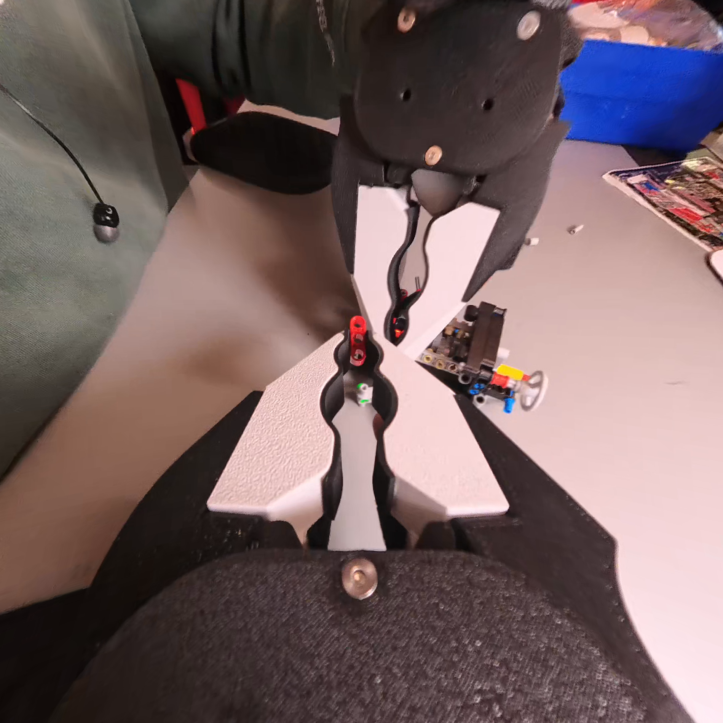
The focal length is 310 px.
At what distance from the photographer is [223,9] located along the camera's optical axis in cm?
25.1

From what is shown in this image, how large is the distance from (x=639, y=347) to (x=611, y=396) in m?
0.061

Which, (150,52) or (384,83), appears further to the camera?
(150,52)

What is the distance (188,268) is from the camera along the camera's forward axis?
26.7 centimetres

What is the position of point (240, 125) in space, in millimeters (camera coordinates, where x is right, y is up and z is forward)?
(-148, 288, 375)

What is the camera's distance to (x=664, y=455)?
0.198 m

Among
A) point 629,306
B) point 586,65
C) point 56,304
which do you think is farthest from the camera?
point 586,65

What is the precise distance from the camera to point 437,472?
7.1 cm

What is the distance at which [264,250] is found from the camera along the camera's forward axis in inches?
11.23

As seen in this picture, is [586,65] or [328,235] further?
[586,65]

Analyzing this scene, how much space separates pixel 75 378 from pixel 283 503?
21.4 cm

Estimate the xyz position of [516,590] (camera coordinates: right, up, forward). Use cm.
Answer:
(2.4, -3.6, 4.8)

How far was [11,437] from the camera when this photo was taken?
169 millimetres

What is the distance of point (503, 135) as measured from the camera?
11.1 centimetres

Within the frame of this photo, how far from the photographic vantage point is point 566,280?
284 mm

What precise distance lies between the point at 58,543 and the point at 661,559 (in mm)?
318

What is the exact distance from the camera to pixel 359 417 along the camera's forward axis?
0.661 ft

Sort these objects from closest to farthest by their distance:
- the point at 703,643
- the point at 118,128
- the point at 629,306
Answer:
the point at 703,643, the point at 118,128, the point at 629,306

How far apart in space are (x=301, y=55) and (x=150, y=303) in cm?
22.6

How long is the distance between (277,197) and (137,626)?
1.200 feet

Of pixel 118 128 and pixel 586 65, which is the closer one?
pixel 118 128

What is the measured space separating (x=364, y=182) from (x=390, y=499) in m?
0.132

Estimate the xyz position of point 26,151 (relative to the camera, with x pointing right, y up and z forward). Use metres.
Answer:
(-0.187, 0.117, 0.171)
